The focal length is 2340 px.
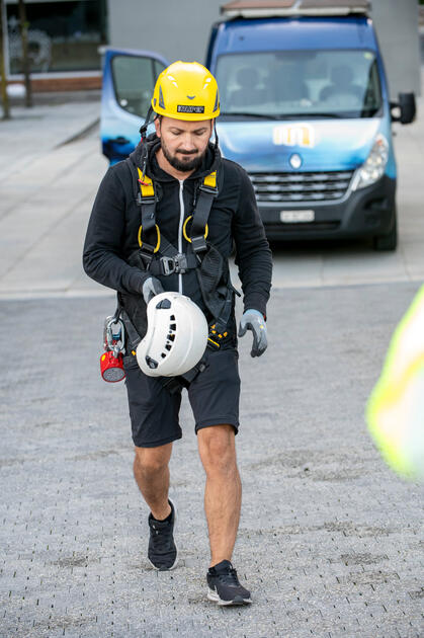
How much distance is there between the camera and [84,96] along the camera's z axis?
75.5 metres

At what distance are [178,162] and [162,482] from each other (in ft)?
4.48

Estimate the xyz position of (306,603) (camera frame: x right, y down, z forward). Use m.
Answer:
(0.34, 1.01, 8.33)

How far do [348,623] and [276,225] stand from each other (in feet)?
50.4

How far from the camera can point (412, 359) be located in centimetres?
1585

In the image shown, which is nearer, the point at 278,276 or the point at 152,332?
the point at 152,332

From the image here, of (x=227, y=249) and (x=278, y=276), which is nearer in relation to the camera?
(x=227, y=249)

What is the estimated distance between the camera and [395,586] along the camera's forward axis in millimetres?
8537

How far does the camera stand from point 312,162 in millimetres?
22867

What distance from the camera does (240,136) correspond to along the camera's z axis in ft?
76.1

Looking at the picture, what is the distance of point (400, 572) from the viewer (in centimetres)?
879

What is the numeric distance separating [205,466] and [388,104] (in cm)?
1591

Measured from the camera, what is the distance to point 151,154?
8.54 metres

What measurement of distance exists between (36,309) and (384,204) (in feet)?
14.9

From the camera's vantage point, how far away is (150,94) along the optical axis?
25703 mm

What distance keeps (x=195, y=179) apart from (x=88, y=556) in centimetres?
174

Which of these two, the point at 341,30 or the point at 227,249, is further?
the point at 341,30

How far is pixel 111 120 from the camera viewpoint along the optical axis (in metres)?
25.7

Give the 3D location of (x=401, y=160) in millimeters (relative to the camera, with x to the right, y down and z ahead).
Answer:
(3148, -2634, 38880)

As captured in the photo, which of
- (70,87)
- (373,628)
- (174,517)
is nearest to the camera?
(373,628)

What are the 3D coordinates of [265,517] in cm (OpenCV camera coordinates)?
(23, 86, 1011)

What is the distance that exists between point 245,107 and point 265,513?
14.1m

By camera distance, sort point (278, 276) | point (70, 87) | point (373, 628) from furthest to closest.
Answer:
point (70, 87)
point (278, 276)
point (373, 628)
